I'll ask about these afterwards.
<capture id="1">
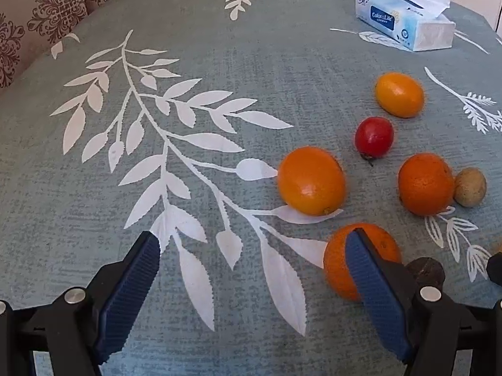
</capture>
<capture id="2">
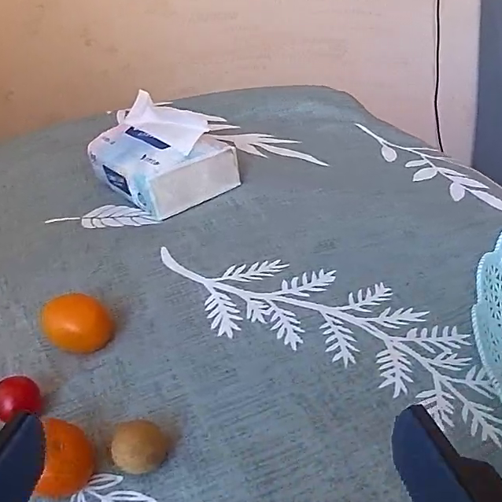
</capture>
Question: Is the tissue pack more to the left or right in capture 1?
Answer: Right

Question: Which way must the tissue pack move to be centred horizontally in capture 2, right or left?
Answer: Right

